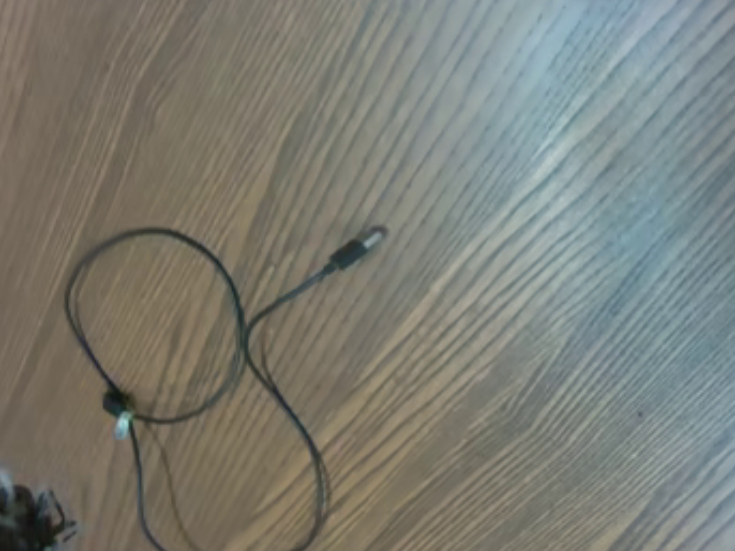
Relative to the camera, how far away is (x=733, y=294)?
1.067 ft

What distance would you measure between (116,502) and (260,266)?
252mm

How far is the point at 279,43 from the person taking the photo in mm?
392

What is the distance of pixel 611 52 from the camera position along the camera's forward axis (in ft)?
1.052

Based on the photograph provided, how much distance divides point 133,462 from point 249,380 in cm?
13.9

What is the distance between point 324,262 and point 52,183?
21.5 centimetres

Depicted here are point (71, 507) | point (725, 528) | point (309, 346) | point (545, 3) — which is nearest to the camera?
point (545, 3)

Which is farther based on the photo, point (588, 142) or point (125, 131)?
point (125, 131)

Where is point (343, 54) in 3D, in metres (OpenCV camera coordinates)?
(-0.012, -0.120, 0.378)

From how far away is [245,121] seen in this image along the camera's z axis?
41.5cm

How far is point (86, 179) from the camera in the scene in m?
0.479

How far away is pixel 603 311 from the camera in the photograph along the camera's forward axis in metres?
0.354

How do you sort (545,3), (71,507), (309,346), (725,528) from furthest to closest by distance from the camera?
(71,507) → (309,346) → (725,528) → (545,3)

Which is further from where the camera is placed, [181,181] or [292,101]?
[181,181]

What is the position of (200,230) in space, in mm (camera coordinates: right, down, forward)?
(-106, -29, 450)

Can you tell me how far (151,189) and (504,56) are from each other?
0.802 feet

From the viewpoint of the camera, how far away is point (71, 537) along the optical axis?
0.588 metres

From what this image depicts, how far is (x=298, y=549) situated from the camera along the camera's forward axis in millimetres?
486

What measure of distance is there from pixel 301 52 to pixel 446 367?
19.6 centimetres

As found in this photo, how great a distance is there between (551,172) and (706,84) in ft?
0.265

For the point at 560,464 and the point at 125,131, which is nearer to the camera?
the point at 560,464

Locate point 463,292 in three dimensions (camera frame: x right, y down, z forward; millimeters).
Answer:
(54, 9, 384)

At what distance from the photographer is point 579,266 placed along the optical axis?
0.353 meters
